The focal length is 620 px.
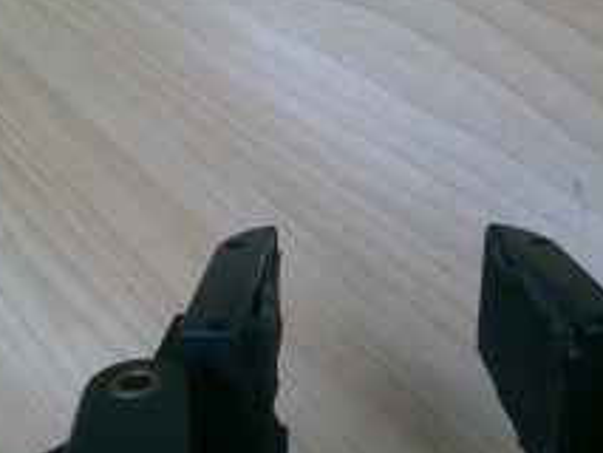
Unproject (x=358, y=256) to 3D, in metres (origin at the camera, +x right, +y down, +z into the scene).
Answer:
(0.014, 0.007, 0.148)

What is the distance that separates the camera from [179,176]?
0.163 meters

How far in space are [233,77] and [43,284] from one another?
0.242 feet

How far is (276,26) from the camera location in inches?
6.94

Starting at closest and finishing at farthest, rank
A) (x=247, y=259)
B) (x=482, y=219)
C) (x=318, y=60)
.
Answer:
(x=247, y=259), (x=482, y=219), (x=318, y=60)

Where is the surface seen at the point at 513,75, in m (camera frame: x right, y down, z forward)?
(0.056, -0.040, 0.159)

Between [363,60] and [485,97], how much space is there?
3.4 centimetres

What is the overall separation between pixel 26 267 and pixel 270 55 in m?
0.086

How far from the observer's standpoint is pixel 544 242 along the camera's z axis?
3.57 inches

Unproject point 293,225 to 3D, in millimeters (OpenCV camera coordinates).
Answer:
(-2, 0, 154)

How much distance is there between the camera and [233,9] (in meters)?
0.181

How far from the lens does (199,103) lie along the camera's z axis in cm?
17.1

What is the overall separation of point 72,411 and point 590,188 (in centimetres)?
13.4

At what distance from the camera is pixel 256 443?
7.5 cm

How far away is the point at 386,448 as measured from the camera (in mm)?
132

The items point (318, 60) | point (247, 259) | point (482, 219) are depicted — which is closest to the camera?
point (247, 259)

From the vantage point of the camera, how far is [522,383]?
0.082m

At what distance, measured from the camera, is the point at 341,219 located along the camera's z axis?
0.499 ft

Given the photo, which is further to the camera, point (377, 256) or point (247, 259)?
point (377, 256)

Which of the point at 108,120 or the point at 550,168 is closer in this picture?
the point at 550,168

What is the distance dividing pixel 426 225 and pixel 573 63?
59 millimetres

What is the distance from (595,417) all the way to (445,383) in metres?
0.066

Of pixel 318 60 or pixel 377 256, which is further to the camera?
pixel 318 60
